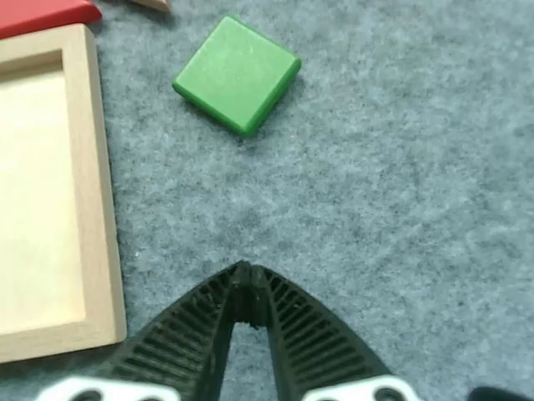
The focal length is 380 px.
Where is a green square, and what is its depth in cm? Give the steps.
Position in the image: (235, 74)
Opposite edges: (209, 114), (265, 36)
Size in the image = sqrt((265 - 209)^2 + (114 - 36)^2) = 96 px
Real size: about 3.6 cm
Depth = focal length * real size / size in the image = 380 * 3.6 / 96 = 14.2 cm
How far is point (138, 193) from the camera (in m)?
0.145
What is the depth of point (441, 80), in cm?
14.5
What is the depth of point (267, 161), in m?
0.144
